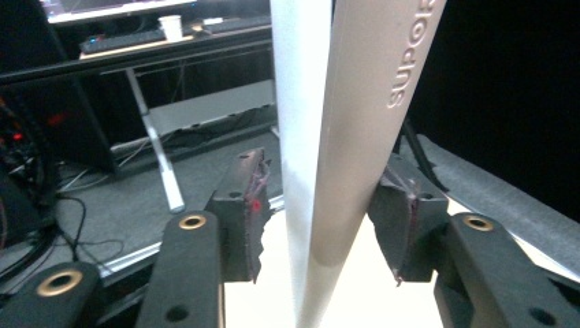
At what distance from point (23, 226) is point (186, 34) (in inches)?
42.89

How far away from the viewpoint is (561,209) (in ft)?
3.899

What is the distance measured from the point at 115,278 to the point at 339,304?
39.2 centimetres

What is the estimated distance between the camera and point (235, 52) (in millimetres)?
1656

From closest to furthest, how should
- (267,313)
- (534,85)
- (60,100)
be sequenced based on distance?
1. (267,313)
2. (534,85)
3. (60,100)

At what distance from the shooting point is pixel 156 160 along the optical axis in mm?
1808

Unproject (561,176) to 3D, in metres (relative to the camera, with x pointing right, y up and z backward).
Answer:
(1.061, -0.050, -1.152)

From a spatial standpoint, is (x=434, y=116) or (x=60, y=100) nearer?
(x=60, y=100)

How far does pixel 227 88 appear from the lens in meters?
1.750

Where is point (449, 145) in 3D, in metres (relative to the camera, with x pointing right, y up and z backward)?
(0.847, 0.100, -1.572)

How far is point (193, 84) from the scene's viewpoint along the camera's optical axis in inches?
64.87

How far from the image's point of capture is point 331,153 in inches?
2.87

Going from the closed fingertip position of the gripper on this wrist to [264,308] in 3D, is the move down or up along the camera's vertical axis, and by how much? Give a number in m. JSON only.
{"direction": "down", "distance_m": 0.190}

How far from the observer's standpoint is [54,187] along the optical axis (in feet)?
5.292

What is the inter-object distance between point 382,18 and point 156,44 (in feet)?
4.148

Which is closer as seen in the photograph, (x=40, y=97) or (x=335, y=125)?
(x=335, y=125)

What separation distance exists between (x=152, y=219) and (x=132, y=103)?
81.6 cm

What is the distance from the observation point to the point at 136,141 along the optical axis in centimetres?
193.2

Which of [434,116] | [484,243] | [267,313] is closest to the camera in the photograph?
[484,243]

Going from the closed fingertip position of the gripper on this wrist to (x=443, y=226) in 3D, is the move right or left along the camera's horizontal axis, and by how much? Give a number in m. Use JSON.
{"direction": "right", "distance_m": 0.030}

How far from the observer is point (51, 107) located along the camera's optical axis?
1.461 meters

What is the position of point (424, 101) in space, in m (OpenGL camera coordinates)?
(0.738, 0.343, -1.623)

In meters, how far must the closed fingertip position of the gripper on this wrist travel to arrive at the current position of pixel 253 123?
2.011

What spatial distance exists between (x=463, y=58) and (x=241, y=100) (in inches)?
44.52

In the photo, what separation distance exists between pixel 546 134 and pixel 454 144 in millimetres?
413

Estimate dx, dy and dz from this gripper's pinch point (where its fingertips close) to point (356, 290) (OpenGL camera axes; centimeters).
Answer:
(8.4, -17.1, -30.4)

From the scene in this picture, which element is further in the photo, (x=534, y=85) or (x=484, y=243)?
(x=534, y=85)
